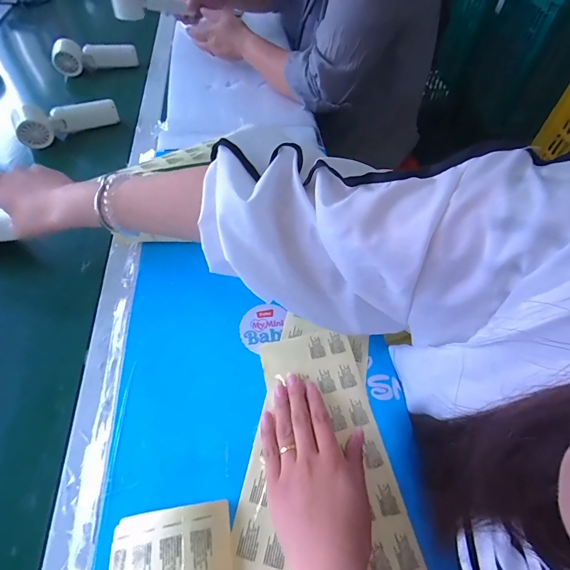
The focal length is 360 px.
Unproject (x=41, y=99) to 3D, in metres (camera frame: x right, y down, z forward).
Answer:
(-0.819, -0.630, 1.165)

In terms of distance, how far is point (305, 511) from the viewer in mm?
295

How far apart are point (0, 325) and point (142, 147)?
1.140 feet

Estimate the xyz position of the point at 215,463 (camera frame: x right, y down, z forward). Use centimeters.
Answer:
(-6.4, 16.4, 34.7)

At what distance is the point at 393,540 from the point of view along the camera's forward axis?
0.318 meters

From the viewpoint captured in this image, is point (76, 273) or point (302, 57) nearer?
point (76, 273)

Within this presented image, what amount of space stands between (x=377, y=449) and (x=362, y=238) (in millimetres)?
229

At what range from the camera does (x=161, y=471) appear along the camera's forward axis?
1.121 ft

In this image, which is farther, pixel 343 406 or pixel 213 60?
pixel 213 60

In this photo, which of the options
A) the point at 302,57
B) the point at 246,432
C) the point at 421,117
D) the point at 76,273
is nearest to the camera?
the point at 246,432

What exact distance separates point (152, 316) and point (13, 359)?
0.166 meters

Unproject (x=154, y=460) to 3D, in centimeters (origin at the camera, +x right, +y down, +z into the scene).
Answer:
(-12.1, 16.1, 34.7)

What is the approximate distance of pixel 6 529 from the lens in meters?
0.332

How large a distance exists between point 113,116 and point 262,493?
0.663 meters

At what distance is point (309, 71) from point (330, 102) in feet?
0.221

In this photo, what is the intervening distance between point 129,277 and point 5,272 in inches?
7.90

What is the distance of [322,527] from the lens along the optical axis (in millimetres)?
287

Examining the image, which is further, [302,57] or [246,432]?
[302,57]

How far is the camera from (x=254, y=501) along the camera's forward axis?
33.2 centimetres

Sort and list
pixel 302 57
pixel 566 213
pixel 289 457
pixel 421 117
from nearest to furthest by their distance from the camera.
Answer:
pixel 566 213
pixel 289 457
pixel 302 57
pixel 421 117

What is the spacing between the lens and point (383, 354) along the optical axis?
1.353ft

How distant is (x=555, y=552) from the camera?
0.190 meters

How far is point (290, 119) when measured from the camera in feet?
2.353
